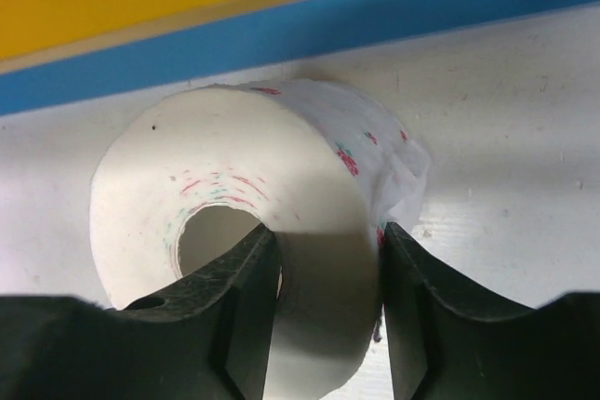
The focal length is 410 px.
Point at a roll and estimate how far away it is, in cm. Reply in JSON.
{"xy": [286, 153], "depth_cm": 11.7}
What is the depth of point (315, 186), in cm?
11.7
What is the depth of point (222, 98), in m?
0.118
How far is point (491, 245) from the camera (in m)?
0.220
